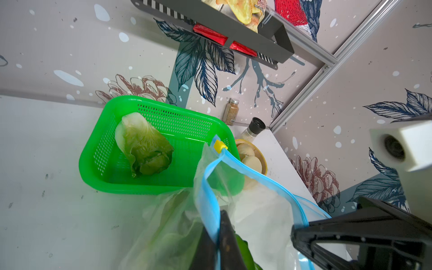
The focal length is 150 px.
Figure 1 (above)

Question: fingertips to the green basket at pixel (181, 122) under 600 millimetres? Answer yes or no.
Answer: Yes.

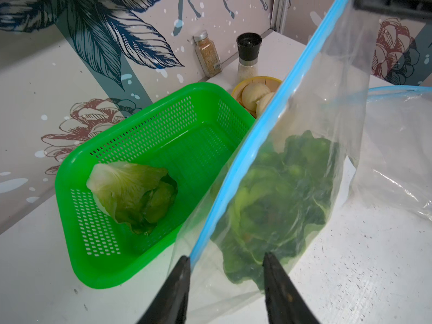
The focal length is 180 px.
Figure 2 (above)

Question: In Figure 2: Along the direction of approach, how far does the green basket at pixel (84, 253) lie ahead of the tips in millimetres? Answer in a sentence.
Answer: The forward distance from the fingertips along the gripper's pointing direction to the green basket at pixel (84, 253) is 127 millimetres.

